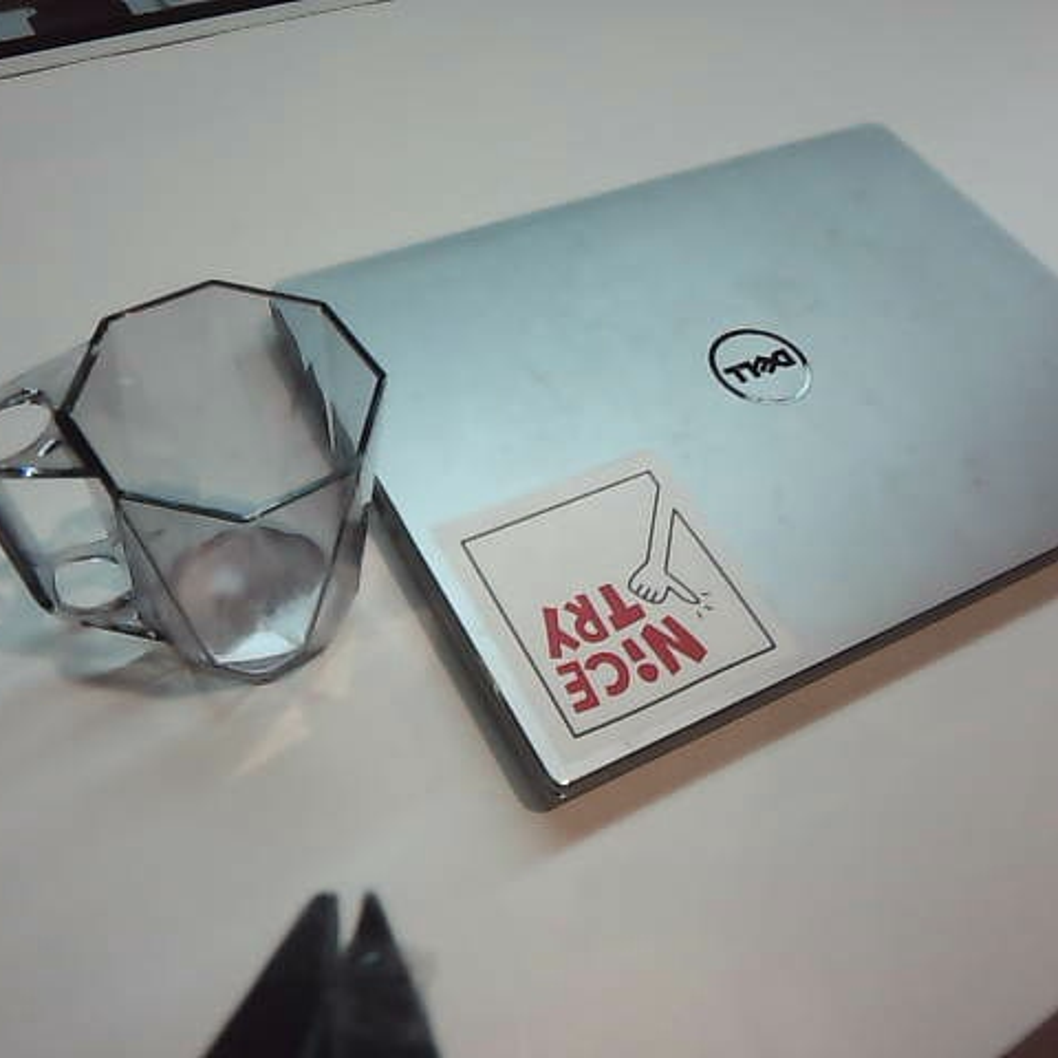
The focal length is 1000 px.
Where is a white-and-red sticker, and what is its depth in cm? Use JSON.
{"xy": [618, 611], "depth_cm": 32.3}
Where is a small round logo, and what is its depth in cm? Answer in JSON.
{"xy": [757, 364], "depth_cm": 39.3}
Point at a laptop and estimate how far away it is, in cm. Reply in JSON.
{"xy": [726, 419], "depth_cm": 37.5}
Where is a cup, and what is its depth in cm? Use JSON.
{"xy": [201, 545], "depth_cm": 24.6}
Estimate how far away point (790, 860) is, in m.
0.302
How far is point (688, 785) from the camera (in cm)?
31.3
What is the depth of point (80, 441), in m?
0.242
